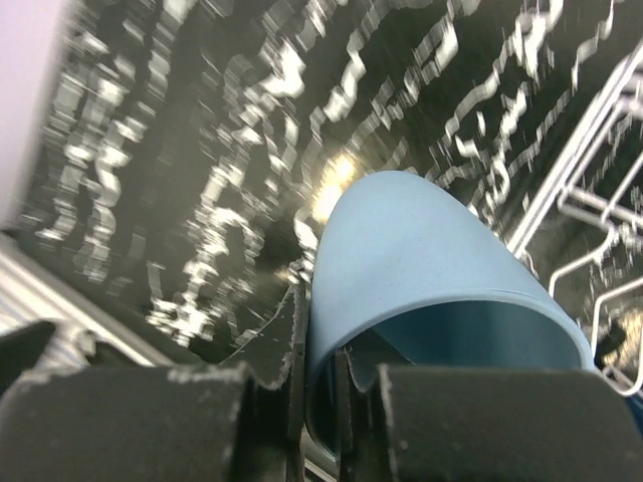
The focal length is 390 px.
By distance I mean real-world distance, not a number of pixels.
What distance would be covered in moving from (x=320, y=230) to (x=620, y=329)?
24.7 centimetres

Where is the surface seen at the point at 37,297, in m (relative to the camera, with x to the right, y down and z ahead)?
(-0.338, 0.062, 0.457)

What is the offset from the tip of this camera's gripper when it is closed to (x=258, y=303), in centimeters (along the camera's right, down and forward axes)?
(-6.2, 3.7, 23.0)

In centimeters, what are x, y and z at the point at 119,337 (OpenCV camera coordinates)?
(-22.9, 10.3, 43.3)

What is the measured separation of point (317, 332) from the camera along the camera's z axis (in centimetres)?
9.7

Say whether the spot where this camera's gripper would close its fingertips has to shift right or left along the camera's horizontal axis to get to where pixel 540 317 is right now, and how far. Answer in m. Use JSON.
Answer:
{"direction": "right", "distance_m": 0.061}

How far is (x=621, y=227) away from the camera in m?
0.285

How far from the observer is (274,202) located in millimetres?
357

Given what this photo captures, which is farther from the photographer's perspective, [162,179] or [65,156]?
[65,156]

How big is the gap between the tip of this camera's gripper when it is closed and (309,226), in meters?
0.206

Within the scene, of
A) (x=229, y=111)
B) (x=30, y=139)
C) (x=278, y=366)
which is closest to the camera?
(x=278, y=366)

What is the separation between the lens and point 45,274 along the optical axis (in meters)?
0.451

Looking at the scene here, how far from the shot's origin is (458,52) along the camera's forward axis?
29.6cm

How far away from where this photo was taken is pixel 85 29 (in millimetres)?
382

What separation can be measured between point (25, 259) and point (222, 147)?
0.966 feet

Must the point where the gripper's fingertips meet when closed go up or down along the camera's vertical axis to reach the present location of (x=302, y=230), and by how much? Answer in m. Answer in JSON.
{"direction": "up", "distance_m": 0.033}

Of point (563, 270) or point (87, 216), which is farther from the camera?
point (87, 216)

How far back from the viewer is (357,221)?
132 millimetres

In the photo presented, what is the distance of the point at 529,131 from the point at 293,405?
0.950 ft

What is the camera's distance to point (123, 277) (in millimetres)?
420

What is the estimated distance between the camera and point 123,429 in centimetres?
3.1

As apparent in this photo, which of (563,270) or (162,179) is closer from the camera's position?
(563,270)

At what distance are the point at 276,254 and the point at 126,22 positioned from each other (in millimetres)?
263

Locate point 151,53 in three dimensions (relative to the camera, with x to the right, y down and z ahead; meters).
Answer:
(-0.164, -0.180, 0.366)

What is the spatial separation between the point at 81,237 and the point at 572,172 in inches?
18.59

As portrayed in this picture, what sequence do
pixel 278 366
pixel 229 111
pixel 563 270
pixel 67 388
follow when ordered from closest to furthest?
pixel 67 388, pixel 278 366, pixel 563 270, pixel 229 111

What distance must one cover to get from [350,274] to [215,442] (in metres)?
0.070
